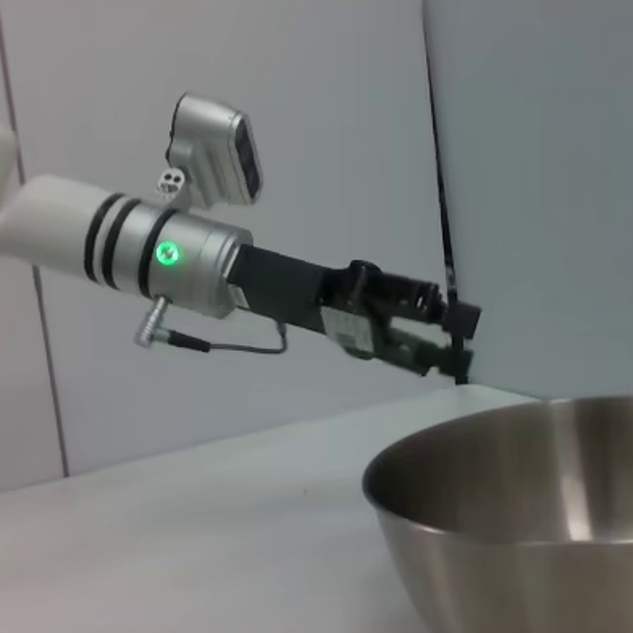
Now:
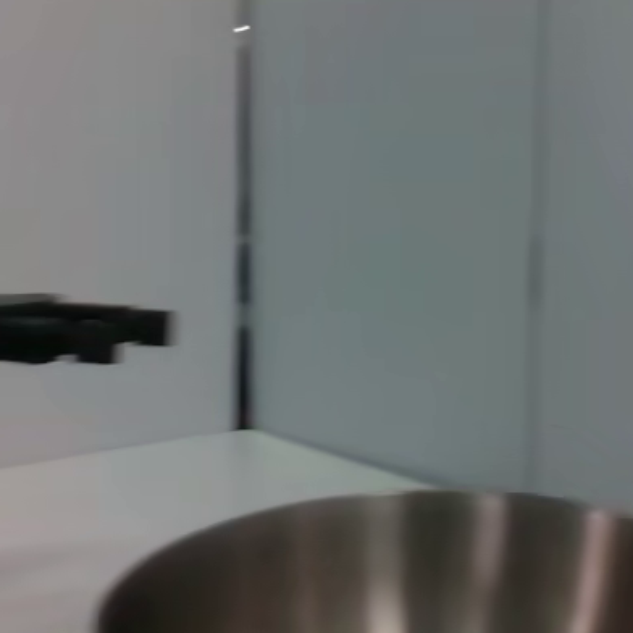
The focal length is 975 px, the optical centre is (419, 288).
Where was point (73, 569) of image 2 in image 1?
[330, 526]
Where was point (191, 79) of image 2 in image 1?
[383, 53]
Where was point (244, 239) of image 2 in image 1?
[445, 203]
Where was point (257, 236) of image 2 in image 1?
[458, 198]
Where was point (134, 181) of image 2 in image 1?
[340, 158]
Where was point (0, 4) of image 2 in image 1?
[206, 5]
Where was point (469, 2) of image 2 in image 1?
out of view
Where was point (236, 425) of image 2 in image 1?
[454, 382]
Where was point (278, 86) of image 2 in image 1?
[466, 48]
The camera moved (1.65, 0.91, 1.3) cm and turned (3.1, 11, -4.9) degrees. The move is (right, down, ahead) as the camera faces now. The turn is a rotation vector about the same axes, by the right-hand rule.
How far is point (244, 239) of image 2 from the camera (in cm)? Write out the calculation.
Same point in image 1: (445, 203)
Lens distortion: small
Without the rotation = (445, 203) rotated by (-3.1, -11, 4.9) degrees = (262, 250)
Disparity in x = 262 - 244 = 18 px
Pixels from centre = 262 - 419 = -157 px
Depth = (focal length * move right - pixels from centre * move ahead) / disparity = (975 * 1.65 - (-157) * 1.3) / 18 = (1608.75 - (-204.1)) / 18 = 1812.85 / 18 = 100.7 cm
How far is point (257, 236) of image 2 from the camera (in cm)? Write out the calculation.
Same point in image 1: (458, 198)
Lens distortion: small
Without the rotation = (458, 198) rotated by (-3.1, -11, 4.9) degrees = (275, 246)
Disparity in x = 275 - 257 = 18 px
Pixels from centre = 275 - 419 = -144 px
Depth = (focal length * move right - pixels from centre * move ahead) / disparity = (975 * 1.65 - (-144) * 1.3) / 18 = (1608.75 - (-187.2)) / 18 = 1795.95 / 18 = 99.8 cm
